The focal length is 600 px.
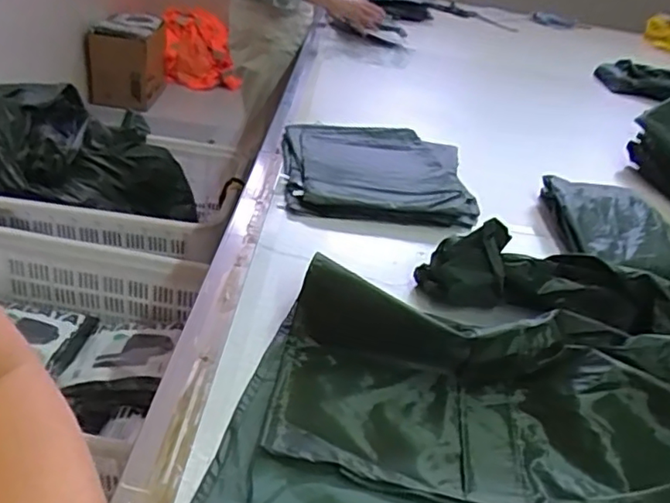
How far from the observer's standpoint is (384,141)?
1.168 m

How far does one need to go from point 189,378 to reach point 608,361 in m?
0.436

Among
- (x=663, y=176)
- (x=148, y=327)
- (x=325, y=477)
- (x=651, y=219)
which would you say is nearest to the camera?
(x=325, y=477)

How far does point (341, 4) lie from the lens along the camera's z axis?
5.887 feet

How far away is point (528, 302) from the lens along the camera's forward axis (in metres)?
0.743

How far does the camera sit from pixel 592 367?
63.0 cm

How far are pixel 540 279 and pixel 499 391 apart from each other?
0.168 metres

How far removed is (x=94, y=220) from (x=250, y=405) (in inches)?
46.40

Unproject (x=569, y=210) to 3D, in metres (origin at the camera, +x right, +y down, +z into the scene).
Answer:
(0.376, -0.066, 0.961)

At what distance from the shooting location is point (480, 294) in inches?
29.48

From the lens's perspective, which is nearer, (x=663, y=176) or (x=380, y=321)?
(x=380, y=321)

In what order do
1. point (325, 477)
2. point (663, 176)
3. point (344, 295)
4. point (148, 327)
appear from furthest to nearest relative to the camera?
point (148, 327) > point (663, 176) > point (344, 295) > point (325, 477)

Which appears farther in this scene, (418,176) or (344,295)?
(418,176)

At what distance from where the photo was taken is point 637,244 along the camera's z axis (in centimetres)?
91.9

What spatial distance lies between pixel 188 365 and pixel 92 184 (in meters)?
1.343

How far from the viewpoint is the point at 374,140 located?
116.4cm

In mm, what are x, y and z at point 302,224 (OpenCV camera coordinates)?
(-48, -40, 896)

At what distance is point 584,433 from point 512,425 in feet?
0.222

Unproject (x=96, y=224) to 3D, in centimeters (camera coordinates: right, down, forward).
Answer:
(-63.3, -7.3, 159.2)

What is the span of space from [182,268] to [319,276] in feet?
2.888

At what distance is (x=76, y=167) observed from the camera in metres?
1.799

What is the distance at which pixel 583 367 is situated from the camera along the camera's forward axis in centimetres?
63.2

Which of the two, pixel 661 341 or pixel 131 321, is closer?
pixel 661 341
